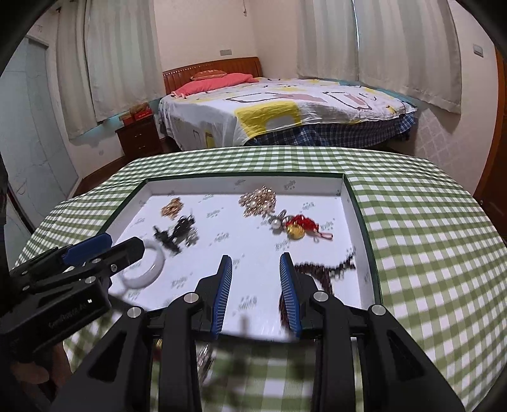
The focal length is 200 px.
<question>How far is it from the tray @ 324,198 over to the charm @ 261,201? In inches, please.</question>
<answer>3.6 inches</answer>
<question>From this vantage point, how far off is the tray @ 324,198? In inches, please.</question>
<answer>10.4 inches</answer>
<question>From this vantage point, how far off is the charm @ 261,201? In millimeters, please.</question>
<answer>261 millimeters</answer>
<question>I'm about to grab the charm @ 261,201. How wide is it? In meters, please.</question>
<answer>0.044 meters</answer>
